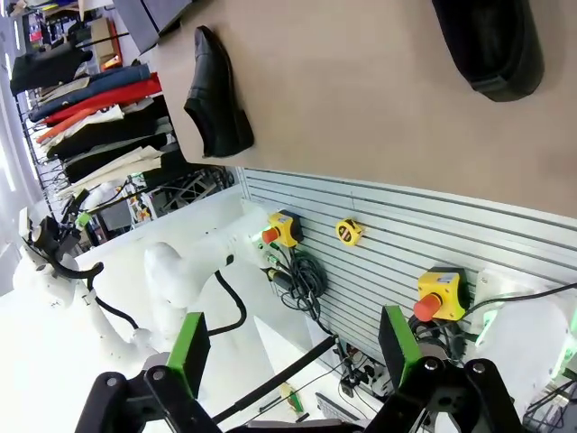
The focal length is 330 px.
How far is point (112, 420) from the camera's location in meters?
0.07

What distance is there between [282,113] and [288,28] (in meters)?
0.14

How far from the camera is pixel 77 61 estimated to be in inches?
55.95

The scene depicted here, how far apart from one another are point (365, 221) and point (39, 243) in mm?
732

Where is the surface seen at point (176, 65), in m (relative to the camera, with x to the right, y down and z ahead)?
(-0.309, -0.427, 0.787)

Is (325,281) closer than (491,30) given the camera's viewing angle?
No

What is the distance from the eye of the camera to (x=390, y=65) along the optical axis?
0.33m

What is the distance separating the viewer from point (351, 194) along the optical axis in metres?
0.69

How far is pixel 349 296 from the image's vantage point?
2.818 ft

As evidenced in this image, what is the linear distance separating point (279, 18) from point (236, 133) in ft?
0.78

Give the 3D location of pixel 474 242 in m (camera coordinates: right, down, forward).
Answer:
(0.304, 0.033, 0.478)

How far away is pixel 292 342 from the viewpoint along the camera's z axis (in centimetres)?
114.2

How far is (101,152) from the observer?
160.5cm

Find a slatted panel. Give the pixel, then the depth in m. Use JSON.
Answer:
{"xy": [389, 244], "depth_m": 0.656}

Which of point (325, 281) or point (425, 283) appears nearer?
point (425, 283)

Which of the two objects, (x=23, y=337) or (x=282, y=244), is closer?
(x=282, y=244)

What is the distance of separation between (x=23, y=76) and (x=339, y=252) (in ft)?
6.15

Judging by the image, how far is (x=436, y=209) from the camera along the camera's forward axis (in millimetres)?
520
